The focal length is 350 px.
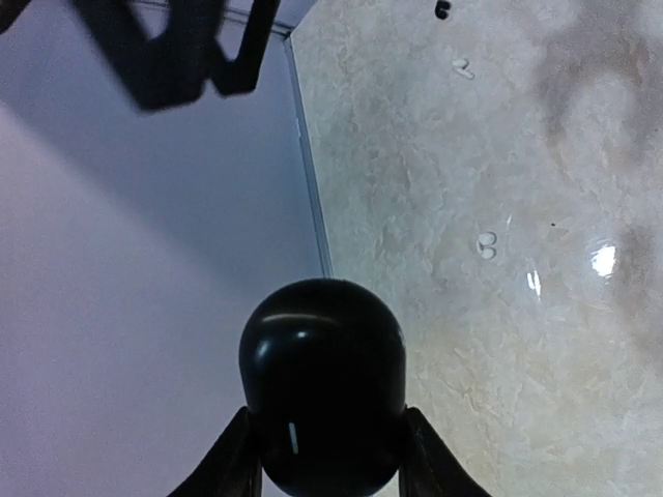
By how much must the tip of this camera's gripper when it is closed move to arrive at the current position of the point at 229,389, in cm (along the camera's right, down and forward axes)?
(-14.1, 15.4, 36.4)

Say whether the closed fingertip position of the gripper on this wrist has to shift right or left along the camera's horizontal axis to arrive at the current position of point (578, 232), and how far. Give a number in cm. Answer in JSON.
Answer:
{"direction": "right", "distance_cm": 22.7}

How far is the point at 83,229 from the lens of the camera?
399mm

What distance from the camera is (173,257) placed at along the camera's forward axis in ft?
1.534

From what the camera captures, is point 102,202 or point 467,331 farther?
point 102,202

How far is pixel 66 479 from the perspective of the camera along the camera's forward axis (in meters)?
0.287

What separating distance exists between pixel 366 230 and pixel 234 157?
25.7cm

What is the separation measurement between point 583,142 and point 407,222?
0.235m

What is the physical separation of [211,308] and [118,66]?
1.502 feet

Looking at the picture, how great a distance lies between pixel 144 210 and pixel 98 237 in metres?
0.079

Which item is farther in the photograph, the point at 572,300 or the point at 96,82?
the point at 96,82

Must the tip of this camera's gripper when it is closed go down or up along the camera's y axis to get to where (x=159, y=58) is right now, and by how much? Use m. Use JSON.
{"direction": "up", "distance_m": 0.090}

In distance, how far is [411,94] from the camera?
42.2cm

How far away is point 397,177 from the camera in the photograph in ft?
1.476

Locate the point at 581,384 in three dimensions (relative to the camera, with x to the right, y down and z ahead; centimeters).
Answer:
(23.8, 13.3, 25.4)

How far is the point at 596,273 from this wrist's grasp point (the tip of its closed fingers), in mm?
287

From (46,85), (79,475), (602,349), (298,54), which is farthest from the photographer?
(298,54)

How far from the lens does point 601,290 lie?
0.247m

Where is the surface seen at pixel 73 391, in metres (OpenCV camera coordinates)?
(-0.320, 0.186, 0.334)

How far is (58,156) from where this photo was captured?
39.6 centimetres

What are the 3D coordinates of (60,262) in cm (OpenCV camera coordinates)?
(-35.1, 2.5, 37.0)

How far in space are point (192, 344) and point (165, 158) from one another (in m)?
0.283

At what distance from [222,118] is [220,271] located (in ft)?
0.900

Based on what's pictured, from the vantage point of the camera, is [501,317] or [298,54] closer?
[501,317]

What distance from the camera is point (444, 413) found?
0.384 m

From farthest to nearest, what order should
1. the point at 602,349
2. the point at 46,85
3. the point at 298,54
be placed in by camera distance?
the point at 298,54
the point at 46,85
the point at 602,349

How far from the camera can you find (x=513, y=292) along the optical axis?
321mm
